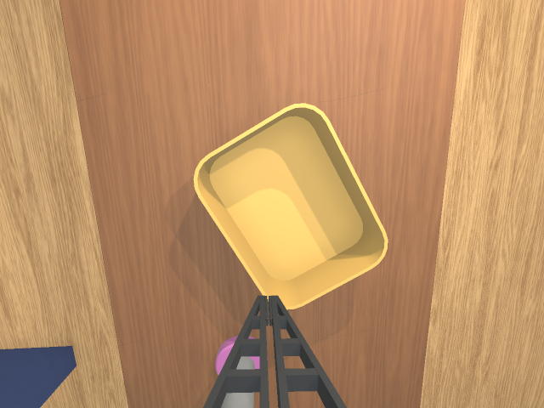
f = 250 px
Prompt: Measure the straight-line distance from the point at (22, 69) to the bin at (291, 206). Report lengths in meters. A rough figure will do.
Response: Close to 1.28 meters.

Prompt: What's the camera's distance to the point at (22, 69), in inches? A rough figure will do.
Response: 39 inches or so.

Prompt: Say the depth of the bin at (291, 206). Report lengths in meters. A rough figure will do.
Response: Close to 0.39 meters.

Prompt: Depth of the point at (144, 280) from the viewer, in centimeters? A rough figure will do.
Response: Around 41 centimeters.

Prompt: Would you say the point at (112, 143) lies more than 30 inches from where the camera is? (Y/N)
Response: N

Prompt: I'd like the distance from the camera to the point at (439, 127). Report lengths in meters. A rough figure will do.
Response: Roughly 0.38 meters from the viewpoint.

